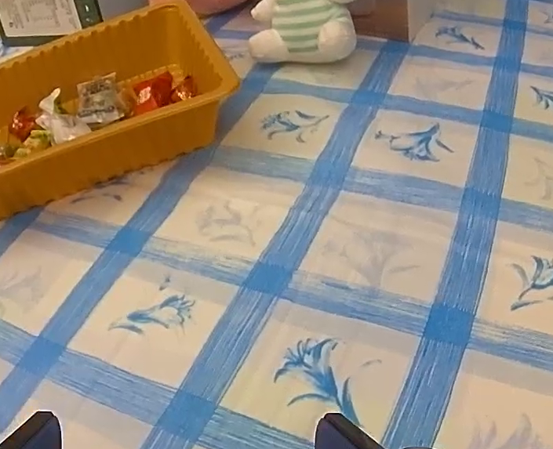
**The spot at pixel <418, 291> vs the spot at pixel <127, 157>: is the first one nearer the camera?**
Yes

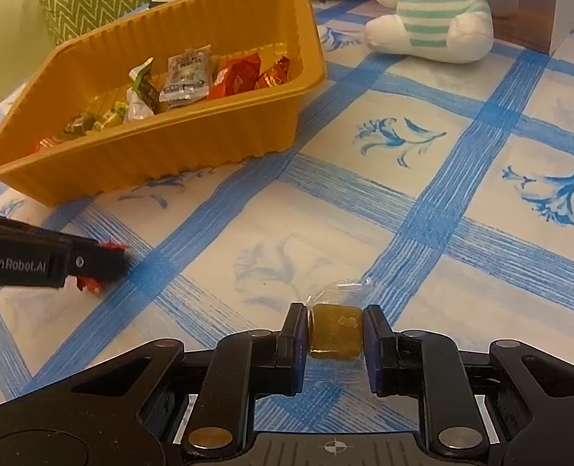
**The spot at pixel <463, 411> vs the spot at pixel <283, 167>: is the first one nearer the camera?**
Yes

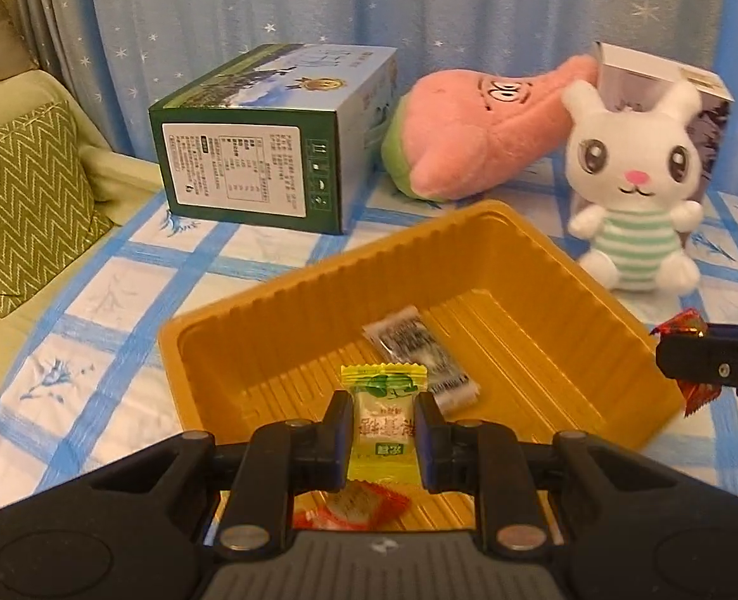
**The spot at pixel <391, 151> vs the spot at pixel <52, 242>: is the first one nearer the camera?**
Yes

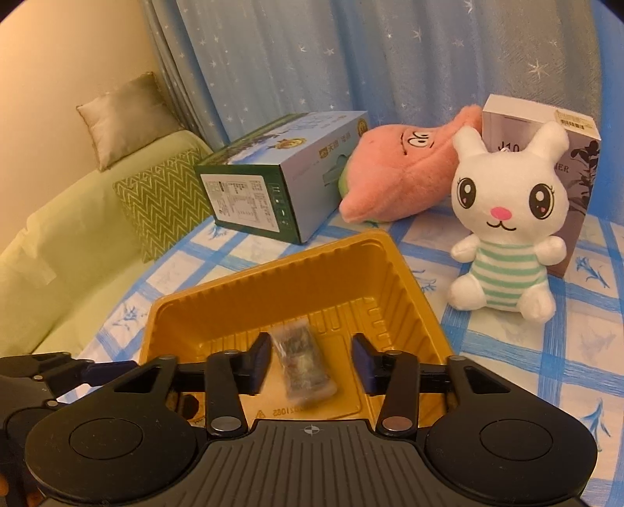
**The spot at pixel <235, 253> vs the spot at pixel <125, 55>: is the first one nearer the camera?**
Yes

